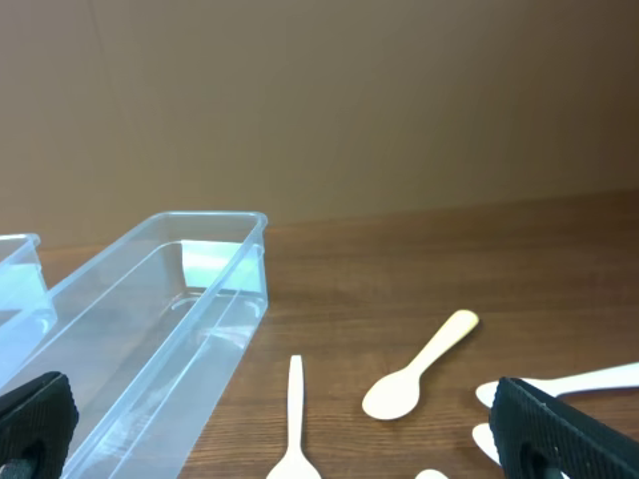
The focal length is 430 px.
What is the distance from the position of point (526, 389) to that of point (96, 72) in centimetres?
57.4

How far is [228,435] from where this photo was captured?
30.2 cm

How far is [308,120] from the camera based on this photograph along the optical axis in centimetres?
56.2

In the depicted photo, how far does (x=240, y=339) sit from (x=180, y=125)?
31.2 cm

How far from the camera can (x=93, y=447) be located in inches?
7.42

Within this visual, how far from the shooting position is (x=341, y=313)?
0.426 meters

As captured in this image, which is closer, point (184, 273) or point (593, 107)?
point (184, 273)

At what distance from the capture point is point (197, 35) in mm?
500

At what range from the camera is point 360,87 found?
548 mm

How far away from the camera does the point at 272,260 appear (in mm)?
531

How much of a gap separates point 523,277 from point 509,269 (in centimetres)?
1.9

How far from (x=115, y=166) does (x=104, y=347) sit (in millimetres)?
295

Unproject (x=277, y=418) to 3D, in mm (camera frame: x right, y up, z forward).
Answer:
(-31, -131, 314)

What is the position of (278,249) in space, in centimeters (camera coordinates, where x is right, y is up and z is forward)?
(-5.3, -1.3, 55.6)

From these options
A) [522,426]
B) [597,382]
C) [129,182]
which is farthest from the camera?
[129,182]

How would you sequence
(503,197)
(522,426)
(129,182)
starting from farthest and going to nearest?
1. (503,197)
2. (129,182)
3. (522,426)

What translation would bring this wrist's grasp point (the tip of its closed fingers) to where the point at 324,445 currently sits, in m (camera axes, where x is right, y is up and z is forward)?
(0.011, -0.105, 0.198)

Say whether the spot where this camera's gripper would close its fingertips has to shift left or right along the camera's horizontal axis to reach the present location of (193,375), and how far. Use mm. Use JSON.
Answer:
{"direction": "left", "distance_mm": 78}

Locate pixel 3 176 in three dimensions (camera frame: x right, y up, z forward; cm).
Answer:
(-43.5, 8.7, 55.5)

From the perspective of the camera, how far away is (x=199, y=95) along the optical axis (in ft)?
1.746

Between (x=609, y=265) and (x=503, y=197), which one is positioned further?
(x=503, y=197)

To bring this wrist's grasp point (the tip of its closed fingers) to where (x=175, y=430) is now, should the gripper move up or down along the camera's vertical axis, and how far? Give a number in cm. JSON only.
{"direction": "down", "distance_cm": 9.0}

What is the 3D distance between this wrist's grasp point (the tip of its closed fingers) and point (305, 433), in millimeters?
231

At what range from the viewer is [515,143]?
0.603 meters

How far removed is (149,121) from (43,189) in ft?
0.615

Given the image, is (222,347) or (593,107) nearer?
(222,347)

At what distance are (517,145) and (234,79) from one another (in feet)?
1.263
